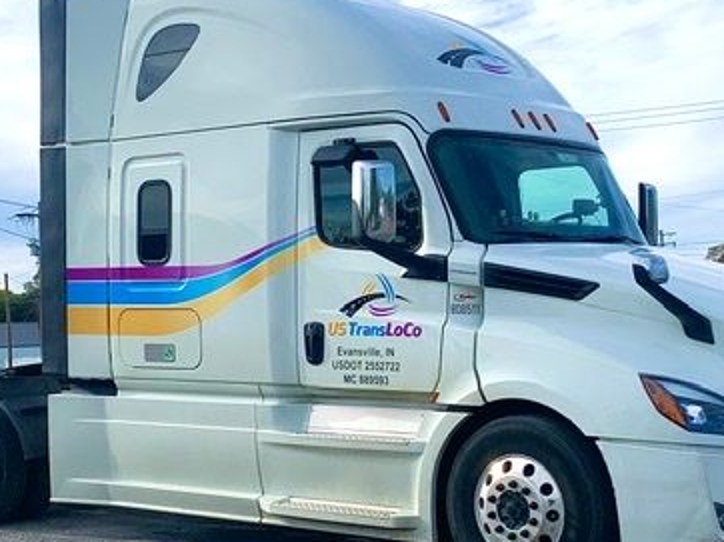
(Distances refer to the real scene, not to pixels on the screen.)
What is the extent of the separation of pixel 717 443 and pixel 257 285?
316cm

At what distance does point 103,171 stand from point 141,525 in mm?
2819

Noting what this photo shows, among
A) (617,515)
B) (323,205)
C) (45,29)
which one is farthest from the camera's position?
(45,29)

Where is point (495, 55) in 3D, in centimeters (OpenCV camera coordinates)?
(90, -146, 967)

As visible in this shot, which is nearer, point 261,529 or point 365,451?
point 365,451

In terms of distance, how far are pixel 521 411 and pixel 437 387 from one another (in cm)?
54

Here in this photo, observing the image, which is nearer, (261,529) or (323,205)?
(323,205)

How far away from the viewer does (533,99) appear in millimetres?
9539

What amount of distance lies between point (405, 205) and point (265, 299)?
46.2 inches

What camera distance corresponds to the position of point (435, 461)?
825 cm

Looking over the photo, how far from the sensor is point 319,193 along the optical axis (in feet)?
29.4

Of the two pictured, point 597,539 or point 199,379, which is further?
point 199,379

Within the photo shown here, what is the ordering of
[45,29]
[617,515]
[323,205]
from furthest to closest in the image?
1. [45,29]
2. [323,205]
3. [617,515]

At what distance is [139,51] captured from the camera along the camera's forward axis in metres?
10.0

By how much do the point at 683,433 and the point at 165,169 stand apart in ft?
13.5

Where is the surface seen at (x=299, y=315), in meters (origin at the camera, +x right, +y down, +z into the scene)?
(-0.40, 0.28, 8.99)

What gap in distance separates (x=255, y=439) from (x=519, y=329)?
204 centimetres

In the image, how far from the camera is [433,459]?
8255mm

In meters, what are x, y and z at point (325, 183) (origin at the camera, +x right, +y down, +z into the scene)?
(-0.23, -0.55, 8.94)

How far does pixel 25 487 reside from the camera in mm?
10836

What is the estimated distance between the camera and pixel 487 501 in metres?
7.94

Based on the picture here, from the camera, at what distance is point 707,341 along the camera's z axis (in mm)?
7576

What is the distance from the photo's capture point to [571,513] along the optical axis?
25.1 feet
